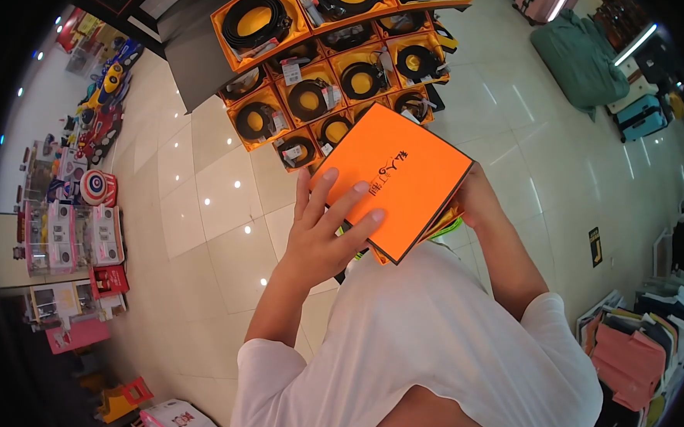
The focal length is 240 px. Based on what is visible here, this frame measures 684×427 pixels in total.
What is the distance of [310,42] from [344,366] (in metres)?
0.680

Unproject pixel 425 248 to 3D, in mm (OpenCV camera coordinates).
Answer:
(142, 60, 386)

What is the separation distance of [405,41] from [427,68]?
10.3 centimetres

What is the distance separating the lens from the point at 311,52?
0.516m

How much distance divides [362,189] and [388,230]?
5.3cm

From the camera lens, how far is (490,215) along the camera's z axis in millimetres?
274

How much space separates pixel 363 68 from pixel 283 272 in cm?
54.8

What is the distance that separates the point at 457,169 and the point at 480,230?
0.120 metres

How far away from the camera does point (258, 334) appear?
346 mm

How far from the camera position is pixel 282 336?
0.355 metres

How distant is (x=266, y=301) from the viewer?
32.7 cm

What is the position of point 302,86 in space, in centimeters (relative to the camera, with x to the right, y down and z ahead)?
(-11.0, -34.3, 57.0)

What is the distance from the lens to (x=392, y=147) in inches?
10.44

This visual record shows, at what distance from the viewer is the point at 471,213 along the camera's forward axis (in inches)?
11.43

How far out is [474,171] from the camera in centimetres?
28.8

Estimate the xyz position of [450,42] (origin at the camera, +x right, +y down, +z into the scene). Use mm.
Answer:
(464, -781, 772)

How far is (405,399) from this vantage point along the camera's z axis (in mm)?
156
